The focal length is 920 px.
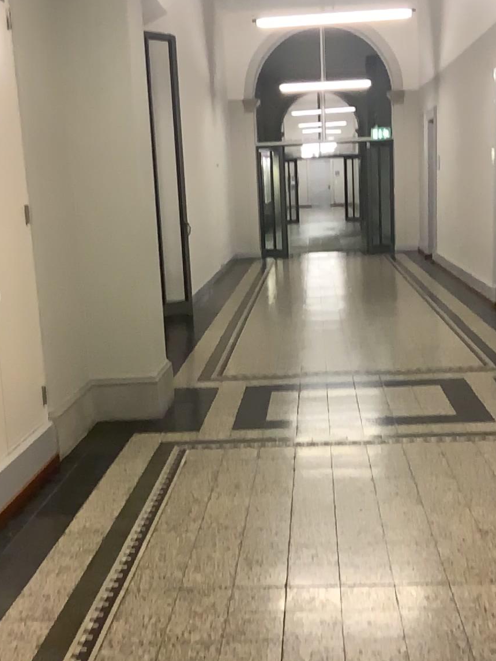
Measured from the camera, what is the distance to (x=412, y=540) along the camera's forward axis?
385 cm

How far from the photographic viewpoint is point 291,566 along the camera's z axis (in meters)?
3.64

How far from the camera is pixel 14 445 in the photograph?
4.65m

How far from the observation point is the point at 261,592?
3426mm

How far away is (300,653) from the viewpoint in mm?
2969

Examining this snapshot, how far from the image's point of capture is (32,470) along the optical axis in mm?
4892

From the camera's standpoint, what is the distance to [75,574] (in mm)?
3652
